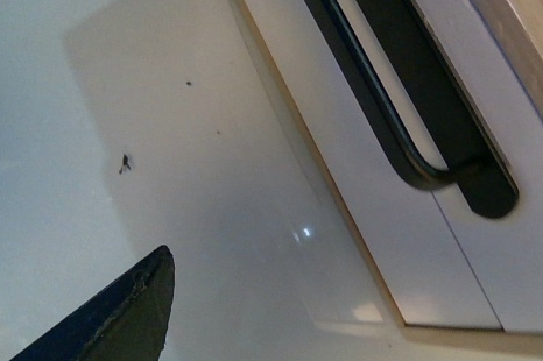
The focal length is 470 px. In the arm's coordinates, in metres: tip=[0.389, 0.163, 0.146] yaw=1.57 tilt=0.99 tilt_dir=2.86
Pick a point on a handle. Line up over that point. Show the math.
Handle: pixel (478, 170)
Spot straight below the gripper: (197, 325)
Error right in the picture ≈ 0.076 m
Error up in the picture ≈ 0.052 m
Picture right, in the arm's axes = (cos(yaw), sin(yaw)) = (cos(1.57), sin(1.57)) = (0.001, 1.000)
Picture up, in the arm's axes = (-sin(yaw), cos(yaw)) = (-1.000, 0.001)
Move = error right * picture right + error up * picture up = 0.076 * (0.001, 1.000) + 0.052 * (-1.000, 0.001) = (-0.052, 0.076) m
Goal = tip + move = (0.389, 0.163) + (-0.052, 0.076) = (0.337, 0.239) m
Distance to move = sqrt((-0.052)^2 + 0.076^2) = 0.092 m
Lined up before the move (within 0.02 m)? 0.092 >= 0.02, so no
